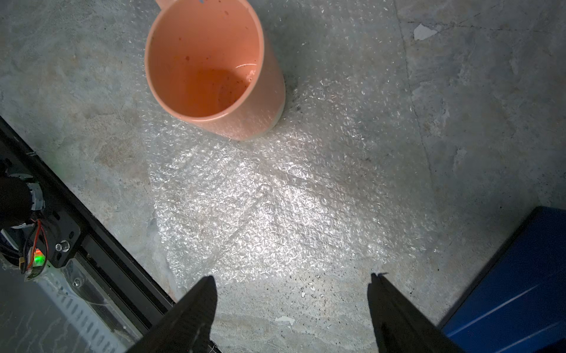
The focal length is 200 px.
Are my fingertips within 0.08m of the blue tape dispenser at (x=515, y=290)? no
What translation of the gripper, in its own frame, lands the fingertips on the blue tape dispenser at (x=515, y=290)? 0.176m to the right, 0.056m down, 0.039m forward
